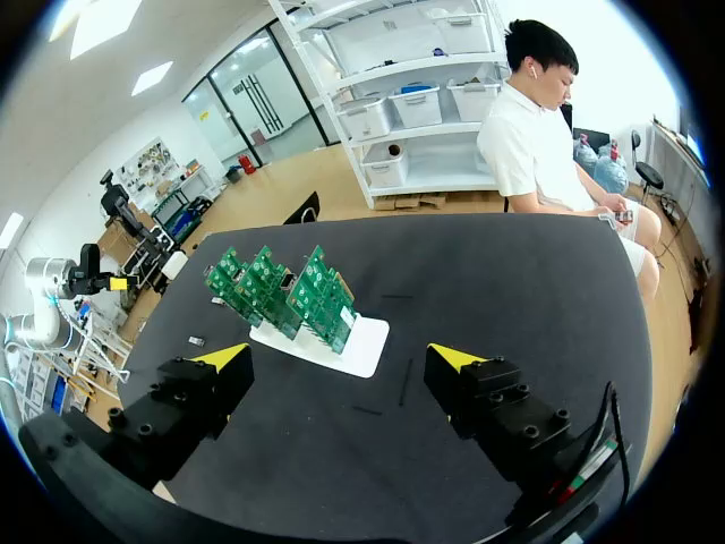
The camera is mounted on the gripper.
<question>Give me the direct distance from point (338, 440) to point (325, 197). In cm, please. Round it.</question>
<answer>219cm.</answer>
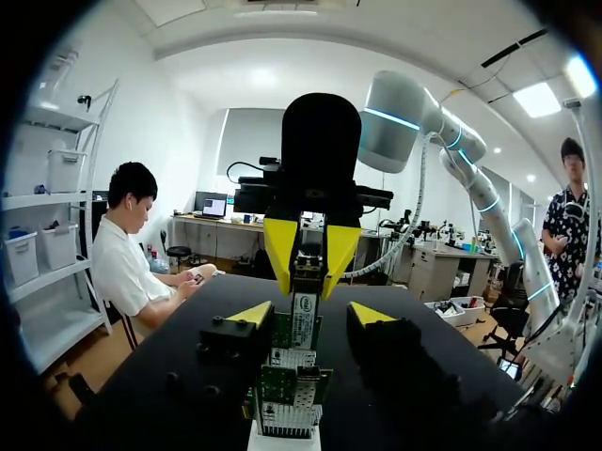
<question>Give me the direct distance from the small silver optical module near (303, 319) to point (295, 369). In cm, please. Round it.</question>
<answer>5cm.</answer>
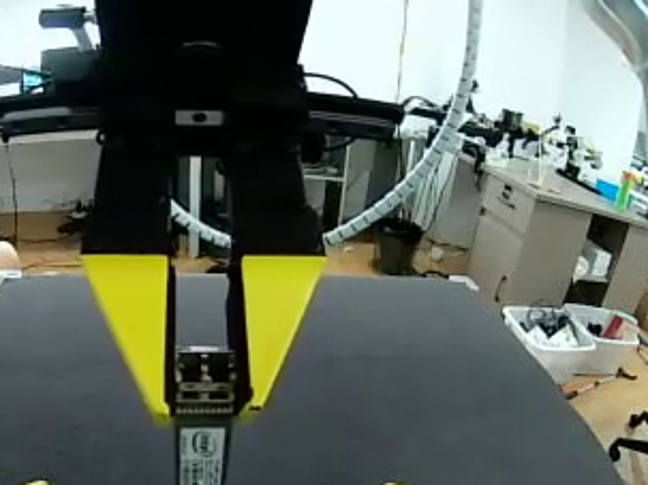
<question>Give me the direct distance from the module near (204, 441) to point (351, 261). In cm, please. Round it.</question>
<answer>255cm.</answer>
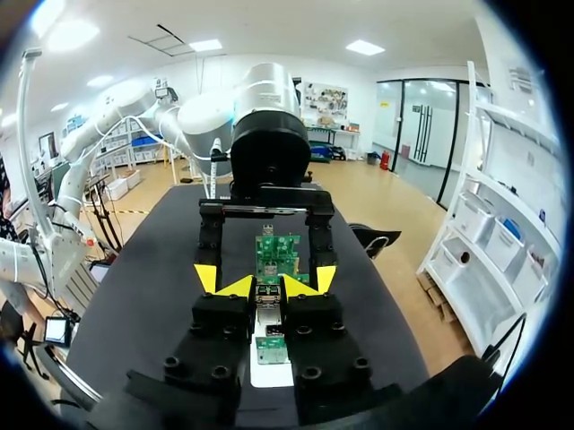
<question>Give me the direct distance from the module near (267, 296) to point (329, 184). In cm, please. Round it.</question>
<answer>296cm.</answer>
